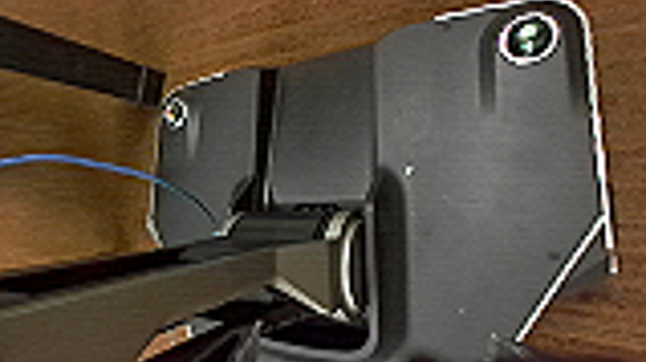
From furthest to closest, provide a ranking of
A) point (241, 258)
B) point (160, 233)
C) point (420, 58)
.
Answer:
point (160, 233), point (420, 58), point (241, 258)

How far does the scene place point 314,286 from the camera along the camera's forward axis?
0.349 m

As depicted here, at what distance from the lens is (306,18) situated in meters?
0.759

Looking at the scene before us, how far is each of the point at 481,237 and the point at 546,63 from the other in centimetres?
20.0

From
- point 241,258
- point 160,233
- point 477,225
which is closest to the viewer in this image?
point 241,258

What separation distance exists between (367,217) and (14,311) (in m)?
0.321

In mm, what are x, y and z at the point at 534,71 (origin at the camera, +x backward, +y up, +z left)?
(-402, 119, -229)

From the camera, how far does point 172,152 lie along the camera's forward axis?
653mm

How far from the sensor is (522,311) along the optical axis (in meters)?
0.378

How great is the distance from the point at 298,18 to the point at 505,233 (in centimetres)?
59.7

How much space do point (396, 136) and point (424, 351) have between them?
252 mm

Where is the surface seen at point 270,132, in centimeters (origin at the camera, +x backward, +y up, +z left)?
(-59.3, 7.9, 8.5)

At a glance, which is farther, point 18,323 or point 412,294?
point 412,294

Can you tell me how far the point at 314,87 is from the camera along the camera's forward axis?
0.585 metres

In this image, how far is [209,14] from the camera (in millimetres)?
912

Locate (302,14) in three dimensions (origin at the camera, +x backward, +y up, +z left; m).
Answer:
(-0.772, 0.351, 0.043)

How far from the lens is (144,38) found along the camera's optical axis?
102.8 cm

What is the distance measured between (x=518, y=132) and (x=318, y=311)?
0.286 metres

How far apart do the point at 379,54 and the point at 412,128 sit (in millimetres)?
113

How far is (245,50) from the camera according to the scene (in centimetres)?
84.0

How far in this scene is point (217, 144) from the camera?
607 millimetres

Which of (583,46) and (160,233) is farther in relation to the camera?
(160,233)

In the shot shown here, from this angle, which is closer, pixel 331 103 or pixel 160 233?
pixel 331 103
